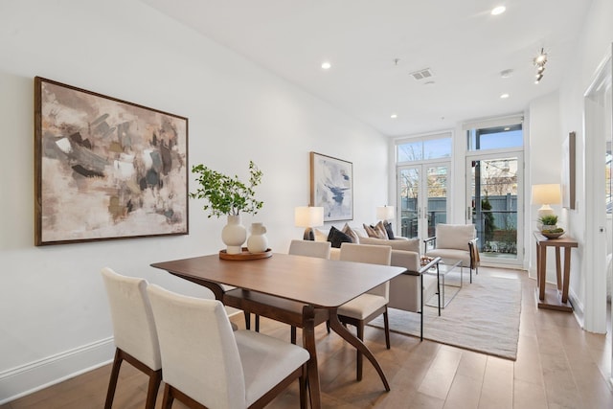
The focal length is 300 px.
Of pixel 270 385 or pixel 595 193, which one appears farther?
pixel 595 193

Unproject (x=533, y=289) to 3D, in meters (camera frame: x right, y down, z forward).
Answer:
(3.25, 1.22, 4.32)

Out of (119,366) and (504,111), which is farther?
(504,111)

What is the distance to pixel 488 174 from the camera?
6145 mm

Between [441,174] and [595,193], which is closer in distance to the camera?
[595,193]

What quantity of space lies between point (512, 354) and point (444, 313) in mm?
917

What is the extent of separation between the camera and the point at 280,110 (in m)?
4.07

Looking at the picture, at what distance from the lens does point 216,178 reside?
2.19 metres

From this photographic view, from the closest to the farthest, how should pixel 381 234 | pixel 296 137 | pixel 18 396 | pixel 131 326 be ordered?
pixel 131 326
pixel 18 396
pixel 296 137
pixel 381 234

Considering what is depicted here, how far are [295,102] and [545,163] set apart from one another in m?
4.16

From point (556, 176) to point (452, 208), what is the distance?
199 centimetres

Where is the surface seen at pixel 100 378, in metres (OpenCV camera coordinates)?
(-1.47, 1.24, 2.14)

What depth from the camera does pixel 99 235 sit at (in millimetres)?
2264

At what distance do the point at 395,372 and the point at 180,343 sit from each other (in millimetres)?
1655

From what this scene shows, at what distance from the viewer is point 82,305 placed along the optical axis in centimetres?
222

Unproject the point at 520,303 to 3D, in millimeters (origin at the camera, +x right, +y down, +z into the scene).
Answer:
(2650, 1221, 3721)

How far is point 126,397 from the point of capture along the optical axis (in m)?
1.92

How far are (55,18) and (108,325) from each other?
227cm

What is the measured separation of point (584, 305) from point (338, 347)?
241cm

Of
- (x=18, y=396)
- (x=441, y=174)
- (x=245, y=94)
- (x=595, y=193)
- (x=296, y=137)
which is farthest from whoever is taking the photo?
(x=441, y=174)

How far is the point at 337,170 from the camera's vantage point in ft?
17.1

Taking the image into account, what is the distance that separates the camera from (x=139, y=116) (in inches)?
98.6

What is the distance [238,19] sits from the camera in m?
2.83
